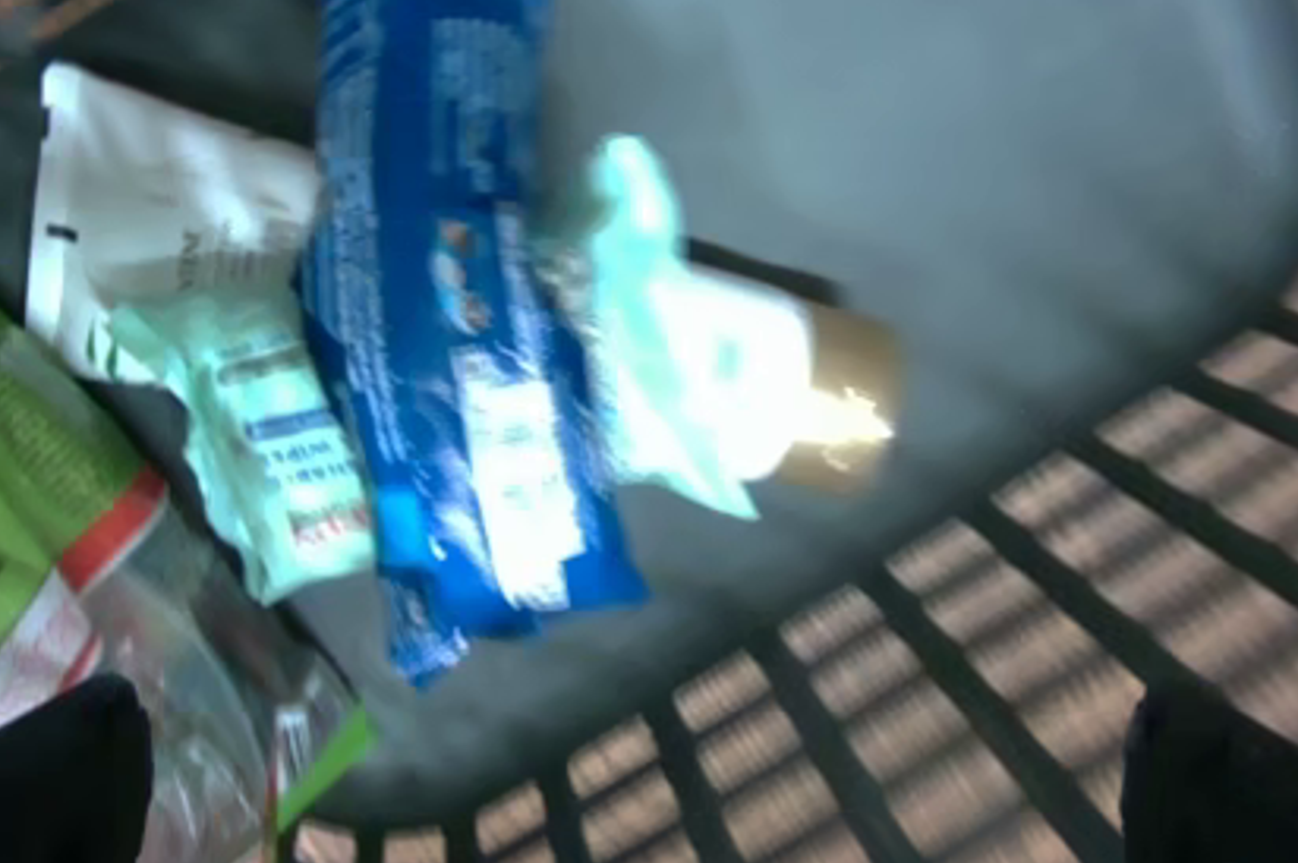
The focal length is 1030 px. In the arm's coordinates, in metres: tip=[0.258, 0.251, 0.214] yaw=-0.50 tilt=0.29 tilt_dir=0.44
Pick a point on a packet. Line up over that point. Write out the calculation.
Packet: pixel (445, 344)
Spot straight below the gripper: (513, 397)
Gap right in the image ≈ -0.014 m
Gap up in the image ≈ 0.011 m
Image right, in the arm's axes = (cos(yaw), sin(yaw)) = (cos(-0.50), sin(-0.50)) = (0.878, -0.479)
Image up, in the arm's axes = (-sin(yaw), cos(yaw)) = (0.479, 0.878)
Move = gap right · image right + gap up · image up = -0.014 · (0.878, -0.479) + 0.011 · (0.479, 0.878) = (-0.007, 0.016) m
New position = tip + move = (0.258, 0.251) + (-0.007, 0.016) = (0.251, 0.267) m
Distance to move = √((-0.007)² + 0.016²) = 0.017 m
Lined up to begin with (within 0.02 m)? 0.017 < 0.02, so yes
